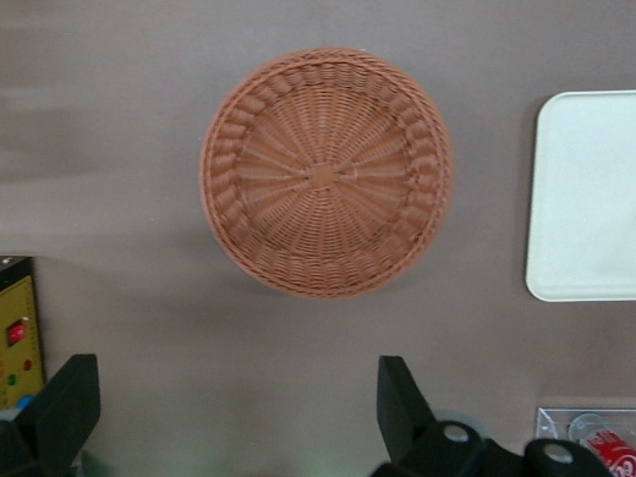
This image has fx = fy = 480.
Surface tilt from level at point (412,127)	55°
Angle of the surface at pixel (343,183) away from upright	89°
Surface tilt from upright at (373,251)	53°
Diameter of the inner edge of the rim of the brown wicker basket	27.7 cm
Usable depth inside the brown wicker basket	4.5 cm
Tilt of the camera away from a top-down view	15°
